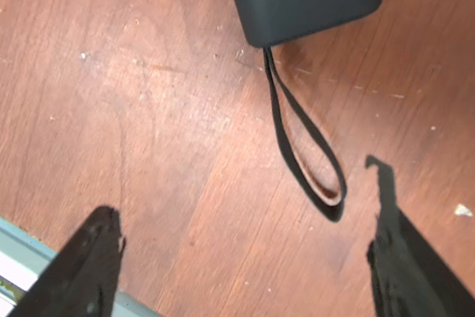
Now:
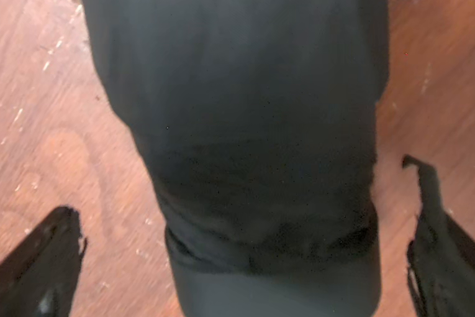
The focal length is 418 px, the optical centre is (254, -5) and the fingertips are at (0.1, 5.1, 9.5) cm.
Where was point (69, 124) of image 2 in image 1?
out of view
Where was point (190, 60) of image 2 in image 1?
out of view
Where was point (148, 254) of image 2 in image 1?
[220, 56]
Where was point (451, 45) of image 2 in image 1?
out of view
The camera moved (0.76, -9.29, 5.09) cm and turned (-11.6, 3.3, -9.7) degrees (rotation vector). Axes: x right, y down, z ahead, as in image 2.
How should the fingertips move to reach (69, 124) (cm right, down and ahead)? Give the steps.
Match in image 1: out of view, so can't triangulate
Depth ≈ 12.6 cm
Right of the camera ≈ -5.6 cm
Down from the camera ≈ 3.6 cm
From the fingertips = (right, down, depth) - fingertips = (-5.6, 3.6, 12.6) - (0.1, 5.1, 9.5) = (-5.7, -1.5, 3.1) cm
Between the fingers? no
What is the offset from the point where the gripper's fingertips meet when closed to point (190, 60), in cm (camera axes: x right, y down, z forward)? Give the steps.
Match in image 1: out of view, so can't triangulate
Depth ≈ 8.1 cm
Right of the camera = (x - centre x) × depth / focal length = (190 - 254) × 8.1 / 418 = -1.2 cm
Down from the camera = (y - centre y) × depth / focal length = (60 - (-5)) × 8.1 / 418 = 1.3 cm
From the fingertips = (right, down, depth) - fingertips = (-1.2, 1.3, 8.1) - (0.1, 5.1, 9.5) = (-1.3, -3.8, -1.4) cm
Between the fingers? no
